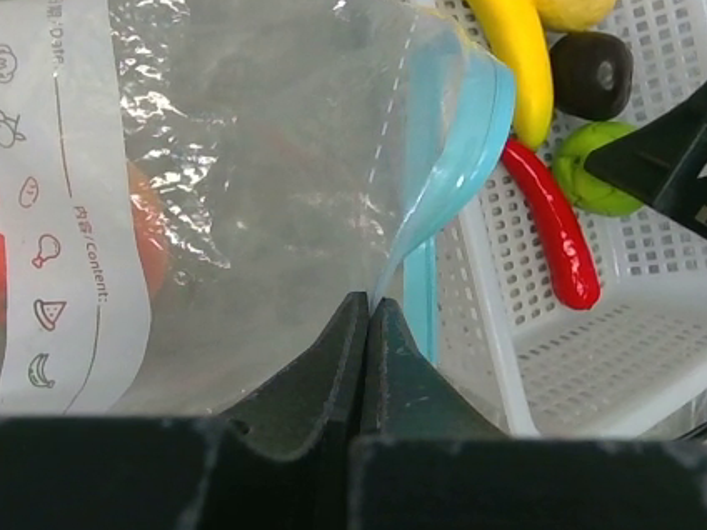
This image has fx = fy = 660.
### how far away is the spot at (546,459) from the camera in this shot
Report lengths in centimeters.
3.2 centimeters

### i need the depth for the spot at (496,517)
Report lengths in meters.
0.031 meters

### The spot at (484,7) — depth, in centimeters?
40.9 centimeters

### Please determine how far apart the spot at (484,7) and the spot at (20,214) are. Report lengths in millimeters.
303 millimeters

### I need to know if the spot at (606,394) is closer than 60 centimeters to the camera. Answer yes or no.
Yes

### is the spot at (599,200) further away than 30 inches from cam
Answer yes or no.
No

